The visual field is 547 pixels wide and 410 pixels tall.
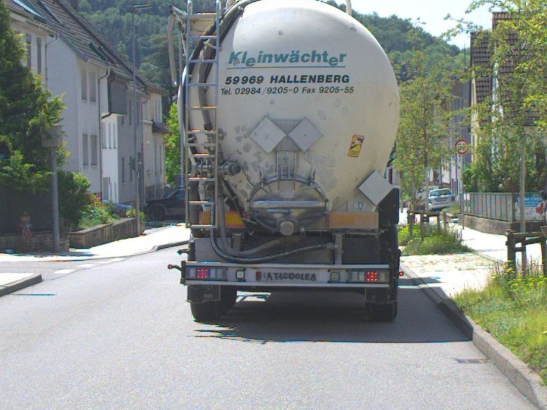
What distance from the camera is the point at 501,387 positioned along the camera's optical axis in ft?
54.6

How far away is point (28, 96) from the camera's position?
2098 inches

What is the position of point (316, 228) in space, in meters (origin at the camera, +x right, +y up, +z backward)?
(0.47, -0.26, -22.41)

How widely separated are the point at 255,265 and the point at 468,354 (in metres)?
3.15

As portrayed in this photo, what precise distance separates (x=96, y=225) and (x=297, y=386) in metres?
45.6

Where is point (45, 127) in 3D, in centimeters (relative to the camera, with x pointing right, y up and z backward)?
(-583, 197, -5203)

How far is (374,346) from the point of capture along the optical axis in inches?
829

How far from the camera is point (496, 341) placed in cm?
2077

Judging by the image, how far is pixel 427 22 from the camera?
167ft

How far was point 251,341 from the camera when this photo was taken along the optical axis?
70.4ft

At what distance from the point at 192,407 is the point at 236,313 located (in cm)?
961

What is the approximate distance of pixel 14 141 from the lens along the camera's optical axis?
170ft

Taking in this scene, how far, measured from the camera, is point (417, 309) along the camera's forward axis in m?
27.2

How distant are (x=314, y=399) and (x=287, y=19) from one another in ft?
25.3

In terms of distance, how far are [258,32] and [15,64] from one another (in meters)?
31.4

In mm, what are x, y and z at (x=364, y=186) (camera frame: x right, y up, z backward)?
(1010, 200, -22589)

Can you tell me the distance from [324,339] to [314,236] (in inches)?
125

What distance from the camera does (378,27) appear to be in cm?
2250
